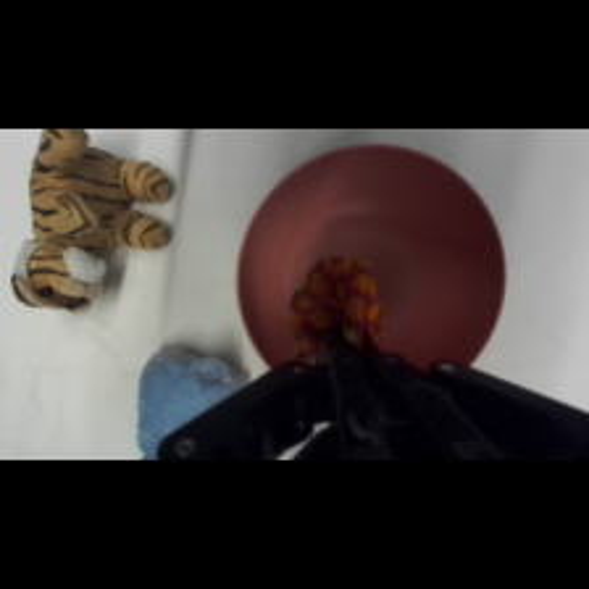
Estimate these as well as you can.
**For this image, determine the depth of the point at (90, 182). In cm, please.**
Roughly 22.7 cm.

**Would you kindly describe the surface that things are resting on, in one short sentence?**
Things are resting on a plain white surface that looks like cloth.

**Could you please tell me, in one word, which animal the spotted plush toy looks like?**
Tiger (striped)

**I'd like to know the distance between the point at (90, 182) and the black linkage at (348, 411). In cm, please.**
Roughly 24.3 cm.

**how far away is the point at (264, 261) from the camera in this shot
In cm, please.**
Roughly 23.0 cm.

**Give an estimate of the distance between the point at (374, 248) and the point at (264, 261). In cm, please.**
Roughly 9.1 cm.

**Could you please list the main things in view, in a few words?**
Striped plush toy, bowl, patterned item, fuzzy blue object, black gripper

